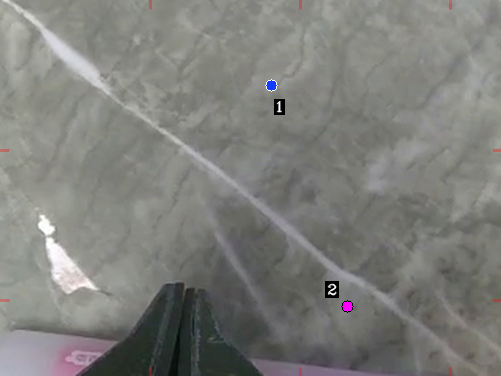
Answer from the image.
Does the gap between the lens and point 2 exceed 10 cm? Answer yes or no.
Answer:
Yes
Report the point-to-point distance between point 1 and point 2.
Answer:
Approximately 6.3 cm
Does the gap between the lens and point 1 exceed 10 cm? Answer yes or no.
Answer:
Yes
